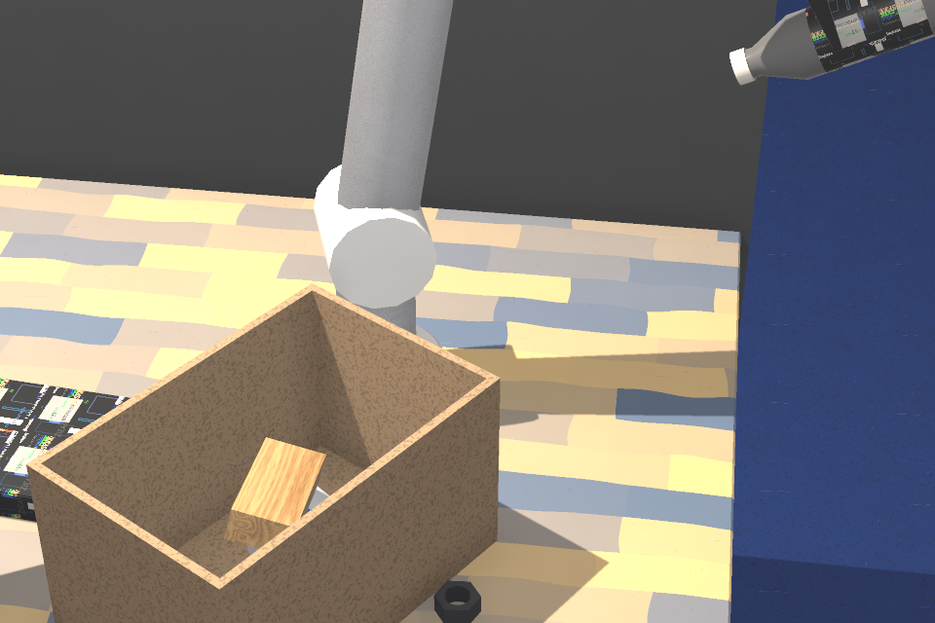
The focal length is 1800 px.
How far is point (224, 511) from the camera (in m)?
1.508
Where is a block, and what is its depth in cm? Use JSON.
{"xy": [274, 493], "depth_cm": 134.2}
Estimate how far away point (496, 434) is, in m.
1.422
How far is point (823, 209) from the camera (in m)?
3.555
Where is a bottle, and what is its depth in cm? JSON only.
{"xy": [856, 34], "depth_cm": 150.8}
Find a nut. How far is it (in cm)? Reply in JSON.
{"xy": [457, 595], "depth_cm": 143.0}
